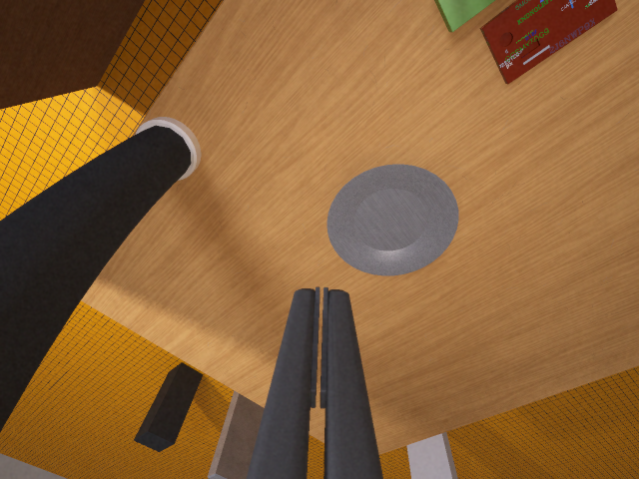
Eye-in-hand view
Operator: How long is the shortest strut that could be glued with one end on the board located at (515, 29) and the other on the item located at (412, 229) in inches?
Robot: roughly 5.3 inches
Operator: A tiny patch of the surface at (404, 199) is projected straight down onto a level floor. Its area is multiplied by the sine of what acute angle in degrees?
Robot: roughly 90 degrees
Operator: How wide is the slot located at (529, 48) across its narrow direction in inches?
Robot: roughly 0.4 inches
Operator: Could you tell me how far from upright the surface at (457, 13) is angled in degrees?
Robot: roughly 90 degrees
